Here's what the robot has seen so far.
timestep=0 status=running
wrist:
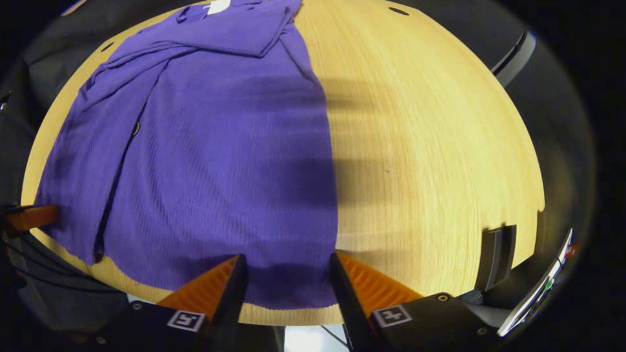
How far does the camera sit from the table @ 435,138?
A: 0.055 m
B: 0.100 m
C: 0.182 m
C
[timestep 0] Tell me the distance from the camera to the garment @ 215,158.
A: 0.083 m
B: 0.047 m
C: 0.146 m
C
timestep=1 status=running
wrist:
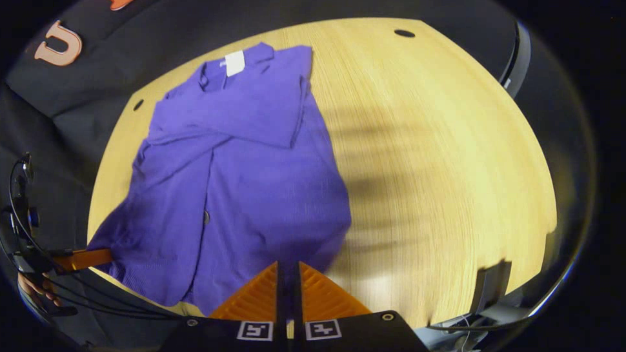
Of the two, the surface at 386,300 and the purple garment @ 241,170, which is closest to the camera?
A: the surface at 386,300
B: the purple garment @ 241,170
A
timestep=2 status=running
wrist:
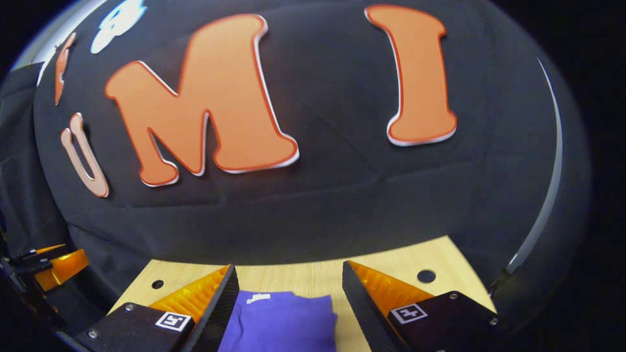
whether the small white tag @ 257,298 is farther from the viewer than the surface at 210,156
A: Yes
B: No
A
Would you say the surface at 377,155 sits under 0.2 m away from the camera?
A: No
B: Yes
A
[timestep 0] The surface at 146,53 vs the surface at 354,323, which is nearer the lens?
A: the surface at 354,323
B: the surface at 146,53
A
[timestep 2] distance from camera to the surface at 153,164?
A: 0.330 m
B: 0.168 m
A
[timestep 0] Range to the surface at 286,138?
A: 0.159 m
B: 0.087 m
A
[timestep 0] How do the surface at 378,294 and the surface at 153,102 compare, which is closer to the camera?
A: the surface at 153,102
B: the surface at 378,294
B
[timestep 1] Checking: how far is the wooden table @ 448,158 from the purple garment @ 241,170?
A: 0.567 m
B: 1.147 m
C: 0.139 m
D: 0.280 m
D
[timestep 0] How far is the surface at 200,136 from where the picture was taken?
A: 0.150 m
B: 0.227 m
A
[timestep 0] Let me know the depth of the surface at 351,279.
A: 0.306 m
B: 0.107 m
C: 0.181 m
B
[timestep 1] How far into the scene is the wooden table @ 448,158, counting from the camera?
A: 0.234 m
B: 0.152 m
A
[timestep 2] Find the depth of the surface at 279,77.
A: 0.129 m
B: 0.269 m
B
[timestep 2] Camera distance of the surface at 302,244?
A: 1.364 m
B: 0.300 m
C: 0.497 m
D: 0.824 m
C
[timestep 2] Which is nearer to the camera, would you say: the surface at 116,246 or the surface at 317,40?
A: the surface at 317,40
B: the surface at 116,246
A
